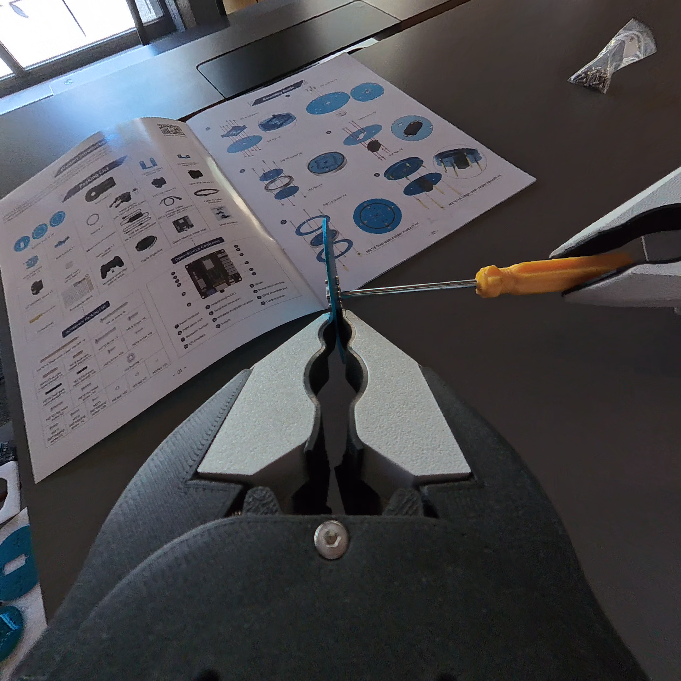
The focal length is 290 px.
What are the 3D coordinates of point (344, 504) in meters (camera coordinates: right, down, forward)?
(0.002, 0.089, 0.155)

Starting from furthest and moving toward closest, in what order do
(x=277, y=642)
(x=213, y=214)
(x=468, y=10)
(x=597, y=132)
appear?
(x=468, y=10)
(x=597, y=132)
(x=213, y=214)
(x=277, y=642)

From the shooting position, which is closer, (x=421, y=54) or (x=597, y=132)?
(x=597, y=132)

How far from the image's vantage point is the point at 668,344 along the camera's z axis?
178 millimetres

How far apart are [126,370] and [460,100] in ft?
1.27

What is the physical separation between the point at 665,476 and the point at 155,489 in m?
0.23

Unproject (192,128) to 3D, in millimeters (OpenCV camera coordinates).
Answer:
(-158, -225, 303)

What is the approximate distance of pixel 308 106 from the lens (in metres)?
0.31

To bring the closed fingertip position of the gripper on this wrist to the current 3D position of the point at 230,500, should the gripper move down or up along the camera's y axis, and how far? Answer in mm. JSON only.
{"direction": "down", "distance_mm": 48}

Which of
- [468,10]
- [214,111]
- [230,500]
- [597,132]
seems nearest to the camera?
[230,500]

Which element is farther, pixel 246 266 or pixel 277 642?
pixel 246 266

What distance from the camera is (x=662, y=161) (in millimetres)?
240

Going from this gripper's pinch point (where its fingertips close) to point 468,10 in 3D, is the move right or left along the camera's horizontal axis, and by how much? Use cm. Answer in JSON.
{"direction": "right", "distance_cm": 16.6}

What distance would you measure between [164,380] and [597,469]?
25.3 cm

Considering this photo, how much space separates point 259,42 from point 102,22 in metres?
3.19

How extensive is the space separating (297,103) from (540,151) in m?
0.25

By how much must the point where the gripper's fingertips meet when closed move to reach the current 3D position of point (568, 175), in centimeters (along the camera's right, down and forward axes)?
(19.4, -12.6, 8.9)

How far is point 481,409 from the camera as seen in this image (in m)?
0.17

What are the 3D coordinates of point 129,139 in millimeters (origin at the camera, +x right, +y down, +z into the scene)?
(-199, -190, 269)

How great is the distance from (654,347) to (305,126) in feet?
1.12

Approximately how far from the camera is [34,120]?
1.091 feet

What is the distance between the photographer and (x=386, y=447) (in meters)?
0.07

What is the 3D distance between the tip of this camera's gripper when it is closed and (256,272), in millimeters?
89

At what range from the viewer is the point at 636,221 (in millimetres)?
128

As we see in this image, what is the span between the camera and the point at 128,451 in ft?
0.56

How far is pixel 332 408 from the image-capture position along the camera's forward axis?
0.18m

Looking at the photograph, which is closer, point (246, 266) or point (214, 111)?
point (246, 266)
